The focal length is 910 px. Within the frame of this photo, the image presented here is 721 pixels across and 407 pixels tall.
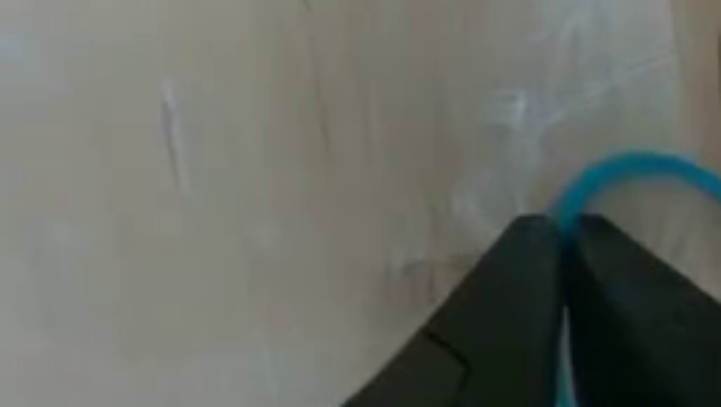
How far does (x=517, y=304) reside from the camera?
3.18 inches

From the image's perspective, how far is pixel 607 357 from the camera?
0.082 metres

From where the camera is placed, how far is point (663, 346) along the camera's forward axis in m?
0.072

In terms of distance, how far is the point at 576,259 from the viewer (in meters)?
0.093

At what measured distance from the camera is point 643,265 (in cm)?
8.9

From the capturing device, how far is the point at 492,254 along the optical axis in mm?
94

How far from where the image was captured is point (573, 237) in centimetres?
9.9
